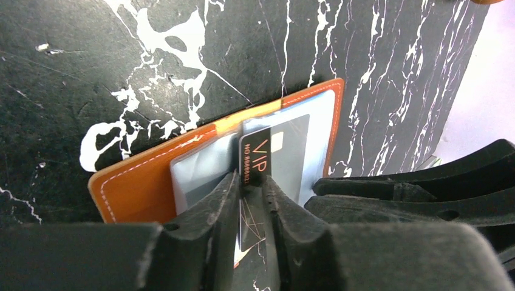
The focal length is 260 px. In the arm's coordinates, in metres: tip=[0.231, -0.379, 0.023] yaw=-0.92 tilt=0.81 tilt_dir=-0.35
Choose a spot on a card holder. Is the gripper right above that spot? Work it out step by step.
Card holder: pixel (131, 187)
Going straight down, the gripper lands at: (248, 179)
Error right in the image ≈ -0.059 m
Error up in the image ≈ 0.020 m (measured parallel to the ground, though from here the point appears below the landing spot)
Image right, in the arm's axes = (cos(yaw), sin(yaw)) = (cos(-0.92), sin(-0.92)) = (0.606, -0.796)
Image up, in the arm's axes = (-sin(yaw), cos(yaw)) = (0.796, 0.606)
Move = error right * image right + error up * image up = -0.059 * (0.606, -0.796) + 0.020 * (0.796, 0.606) = (-0.020, 0.059) m
Target = tip + move = (0.231, -0.379) + (-0.020, 0.059) = (0.211, -0.320) m
Length of the move = sqrt((-0.020)^2 + 0.059^2) = 0.062 m
Lined up (within 0.02 m)? 0.062 >= 0.02, so no
